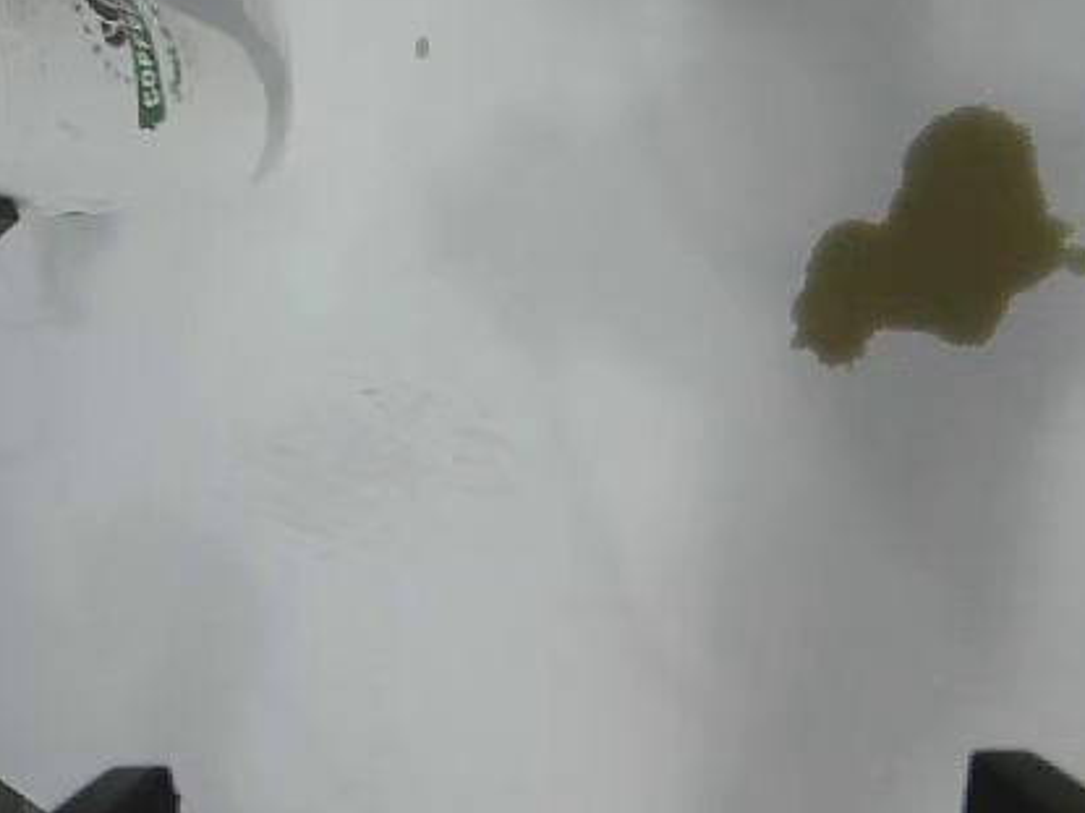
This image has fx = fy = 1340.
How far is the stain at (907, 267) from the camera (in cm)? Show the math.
True size ~ 6.8 cm
Edge pixels: (797, 344), (1039, 176)
Apparent size = sqrt((1039 - 797)**2 + (344 - 176)**2) = 295 px
Depth = focal length * true size / apparent size = 1340 * 6.8 / 295 = 30.9 cm
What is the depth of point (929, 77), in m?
0.302
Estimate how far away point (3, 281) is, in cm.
55.1
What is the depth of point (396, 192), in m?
0.411
